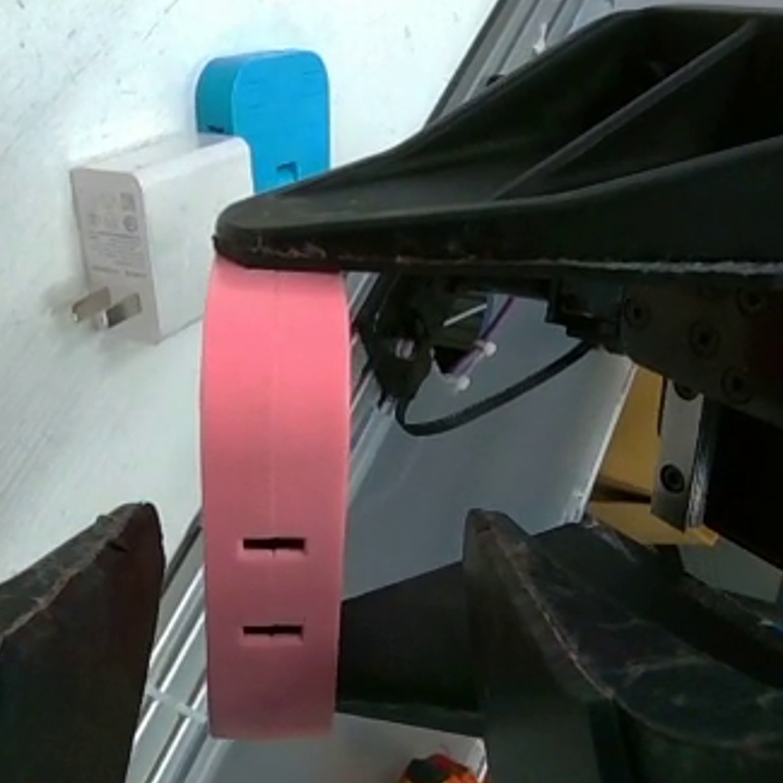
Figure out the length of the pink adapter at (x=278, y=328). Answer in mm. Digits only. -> 60
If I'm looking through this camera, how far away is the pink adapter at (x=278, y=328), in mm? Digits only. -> 107
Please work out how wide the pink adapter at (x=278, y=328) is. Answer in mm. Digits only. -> 16
